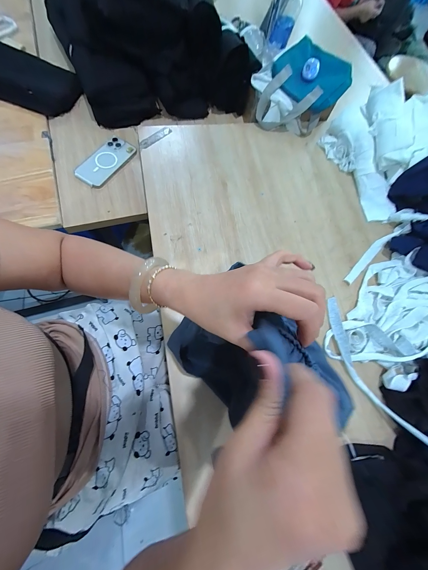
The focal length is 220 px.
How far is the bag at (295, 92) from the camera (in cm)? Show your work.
Edge pixels: (322, 49), (265, 130)
Actual size across the view ≈ 27.8 cm
Size in the image = √((322 − 265)² + (130 − 49)²) = 99 px
Depth = focal length × actual size ÷ size in the image = 220 × 27.8 ÷ 99 = 61.8 cm
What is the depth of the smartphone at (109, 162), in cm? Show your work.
Edge pixels: (83, 182), (126, 141)
Actual size across the view ≈ 15.4 cm
Size in the image = √((126 − 83)² + (182 − 141)²) = 59 px
Depth = focal length × actual size ÷ size in the image = 220 × 15.4 ÷ 59 = 57.4 cm
